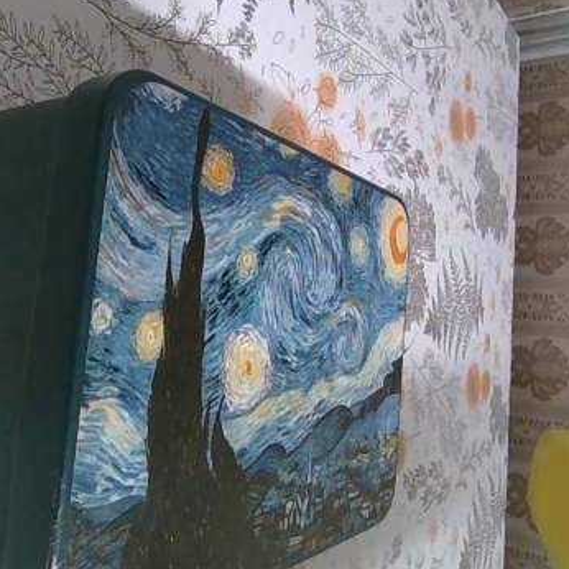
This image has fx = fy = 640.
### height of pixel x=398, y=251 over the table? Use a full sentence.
Pixel x=398, y=251 is 75 mm above the table.

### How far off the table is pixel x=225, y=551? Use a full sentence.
Relative to the table, the height of pixel x=225, y=551 is 74 mm.

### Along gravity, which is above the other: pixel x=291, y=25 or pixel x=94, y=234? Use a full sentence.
Of pixel x=291, y=25 and pixel x=94, y=234, pixel x=94, y=234 is higher.

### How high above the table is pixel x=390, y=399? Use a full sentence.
Pixel x=390, y=399 is 74 mm above the table.

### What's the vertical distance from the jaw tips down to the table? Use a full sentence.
The tool tip's height over the table is 119 mm.

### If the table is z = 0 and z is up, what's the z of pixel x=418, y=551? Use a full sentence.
Relative to the table, the height of pixel x=418, y=551 is 0 mm.

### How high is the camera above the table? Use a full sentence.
The lens's height over the table is 176 mm.

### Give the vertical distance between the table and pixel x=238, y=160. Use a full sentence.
Pixel x=238, y=160 is 75 mm above the table.

